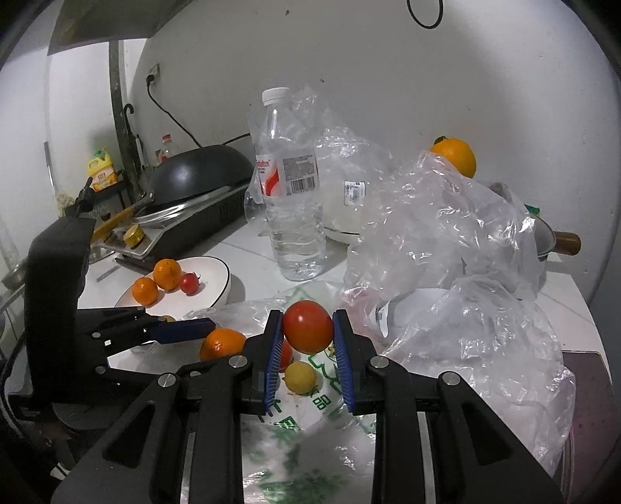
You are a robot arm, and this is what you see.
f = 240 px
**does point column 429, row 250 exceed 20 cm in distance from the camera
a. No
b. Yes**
a

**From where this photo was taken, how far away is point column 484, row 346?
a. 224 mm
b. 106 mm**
b

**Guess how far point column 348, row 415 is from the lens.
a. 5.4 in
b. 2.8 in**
a

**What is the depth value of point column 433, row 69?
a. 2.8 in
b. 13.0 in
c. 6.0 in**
b

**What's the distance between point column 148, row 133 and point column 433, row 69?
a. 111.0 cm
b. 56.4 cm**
a

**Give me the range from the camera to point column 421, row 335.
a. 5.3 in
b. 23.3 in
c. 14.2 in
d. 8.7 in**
a

